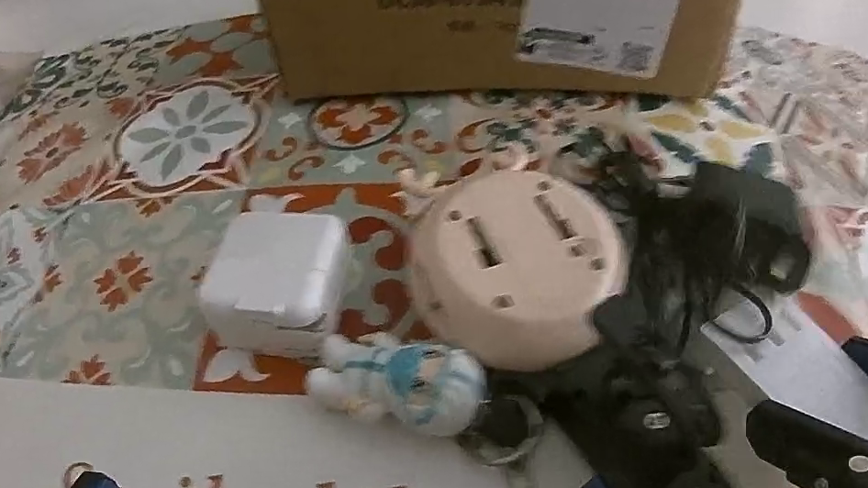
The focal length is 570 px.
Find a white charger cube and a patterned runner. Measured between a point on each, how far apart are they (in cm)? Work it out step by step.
White charger cube: at (274, 282), depth ≈ 17.7 cm
Patterned runner: at (63, 208), depth ≈ 26.3 cm
Difference across the image ≈ 13.4 cm
Depth difference = 26.3 - 17.7 = 8.6 cm
Distance = sqrt(difference across the image^2 + depth difference^2) = sqrt(13.4^2 + 8.6^2) = 15.9 cm
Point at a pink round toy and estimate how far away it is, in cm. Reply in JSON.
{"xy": [517, 282], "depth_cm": 16.0}
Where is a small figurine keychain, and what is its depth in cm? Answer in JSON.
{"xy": [404, 380], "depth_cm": 15.7}
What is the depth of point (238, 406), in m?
0.19
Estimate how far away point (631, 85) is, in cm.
24.5
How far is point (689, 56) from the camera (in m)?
0.22
